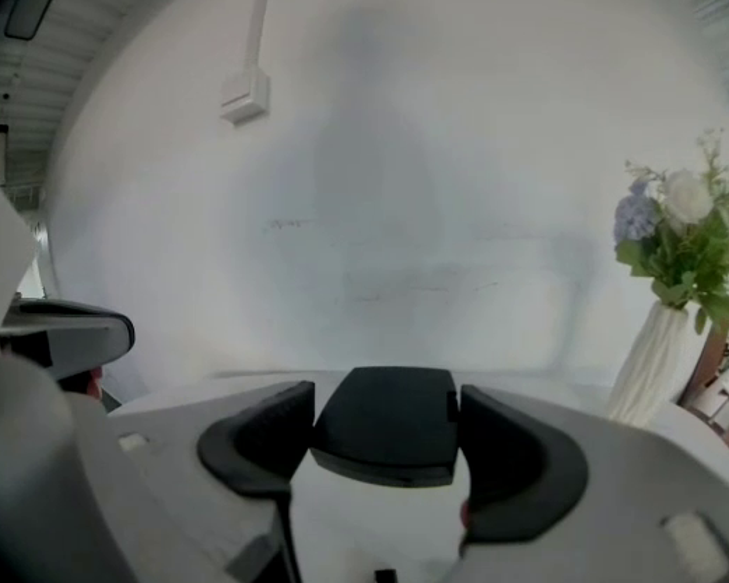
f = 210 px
<question>Could you check which is nearer to the camera, pixel x=524, y=358 or pixel x=328, y=441?
(A) pixel x=524, y=358
(B) pixel x=328, y=441</question>
<answer>B</answer>
<question>Checking: how far is the black compact case seen at x=385, y=431 from my camera right now?
(A) 5 centimetres
(B) 9 centimetres</question>
<answer>B</answer>
<question>Depth comparison between pixel x=392, y=133 and pixel x=318, y=250: which is farther?
(A) pixel x=318, y=250
(B) pixel x=392, y=133</question>
<answer>A</answer>
<question>Pixel x=203, y=255 or pixel x=396, y=266: which one is nearer the camera?
(A) pixel x=203, y=255
(B) pixel x=396, y=266</question>
<answer>B</answer>
<question>Can you tell how far pixel x=309, y=291 is from the camera?
(A) 109 centimetres
(B) 40 centimetres
(C) 66 centimetres
(D) 181 centimetres</question>
<answer>B</answer>
<question>Calculate the distance from the black compact case seen at x=385, y=431 to pixel x=203, y=255.
(A) 52 centimetres
(B) 15 centimetres
(C) 28 centimetres
(D) 96 centimetres</question>
<answer>A</answer>
<question>How far apart are pixel x=309, y=291 and pixel x=328, y=441 in real space, point to point?
(A) 20 centimetres
(B) 33 centimetres
(C) 53 centimetres</question>
<answer>B</answer>
